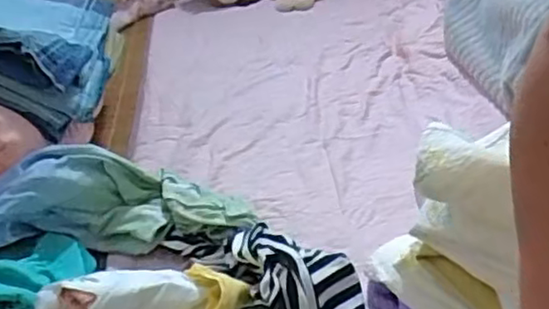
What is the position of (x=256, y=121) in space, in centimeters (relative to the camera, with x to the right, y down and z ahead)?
(-3.0, -5.4, 107.9)

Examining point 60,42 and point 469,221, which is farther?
point 60,42

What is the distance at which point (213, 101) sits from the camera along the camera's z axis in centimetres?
113.8

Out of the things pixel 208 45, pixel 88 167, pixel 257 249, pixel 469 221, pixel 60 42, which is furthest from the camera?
pixel 208 45

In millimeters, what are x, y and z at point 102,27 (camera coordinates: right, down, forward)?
(-267, -197, 1023)

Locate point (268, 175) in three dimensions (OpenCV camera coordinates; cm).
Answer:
(-0.8, 3.0, 94.4)

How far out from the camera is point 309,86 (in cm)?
116.2

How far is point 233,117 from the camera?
42.86 inches

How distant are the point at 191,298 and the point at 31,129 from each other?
34.2 centimetres

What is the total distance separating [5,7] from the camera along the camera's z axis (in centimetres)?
95.4

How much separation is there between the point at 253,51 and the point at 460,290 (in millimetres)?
911

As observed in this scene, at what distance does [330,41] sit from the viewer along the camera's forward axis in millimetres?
1371

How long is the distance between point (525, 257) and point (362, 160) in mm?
627

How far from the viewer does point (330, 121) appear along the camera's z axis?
1.06 meters

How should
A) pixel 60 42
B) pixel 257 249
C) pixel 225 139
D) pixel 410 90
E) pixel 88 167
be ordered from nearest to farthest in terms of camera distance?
pixel 257 249, pixel 88 167, pixel 60 42, pixel 225 139, pixel 410 90

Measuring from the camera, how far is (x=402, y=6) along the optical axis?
58.02 inches

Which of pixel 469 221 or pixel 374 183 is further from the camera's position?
pixel 374 183

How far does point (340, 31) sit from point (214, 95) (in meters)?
0.39

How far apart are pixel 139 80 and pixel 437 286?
0.82 metres

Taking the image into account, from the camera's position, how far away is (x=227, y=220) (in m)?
0.77

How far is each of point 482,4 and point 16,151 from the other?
793mm

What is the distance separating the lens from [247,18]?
150.7 centimetres

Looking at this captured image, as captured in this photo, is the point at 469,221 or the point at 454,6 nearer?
the point at 469,221
